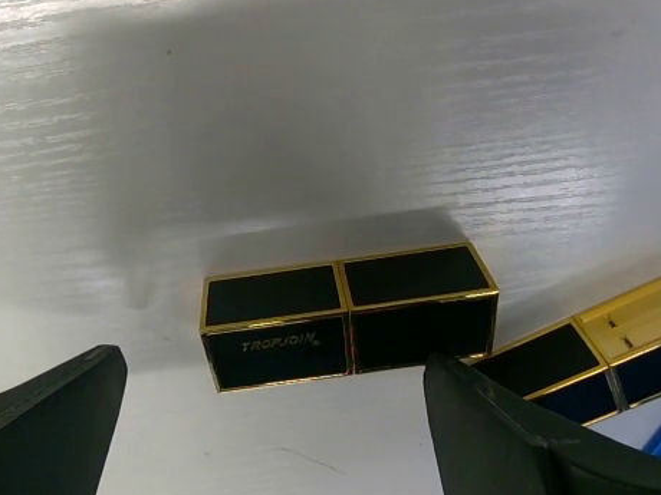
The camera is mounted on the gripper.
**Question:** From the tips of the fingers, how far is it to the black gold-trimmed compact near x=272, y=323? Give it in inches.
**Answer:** 0.6 in.

